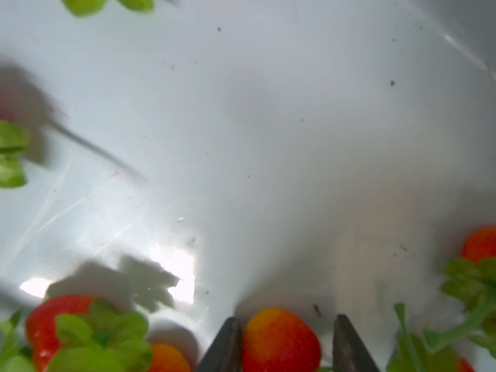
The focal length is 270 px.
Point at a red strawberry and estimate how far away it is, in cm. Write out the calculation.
Pixel: (280, 343)
Edges: (242, 370), (310, 328)
Size in pixels = √((310 − 242)² + (370 − 328)²) = 80 px
Actual size ≈ 2.4 cm
Depth = focal length × actual size / size in pixels = 270 × 2.4 / 80 = 8.1 cm
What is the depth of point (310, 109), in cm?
8.6
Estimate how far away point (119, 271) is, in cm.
9.0
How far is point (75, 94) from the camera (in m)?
0.080
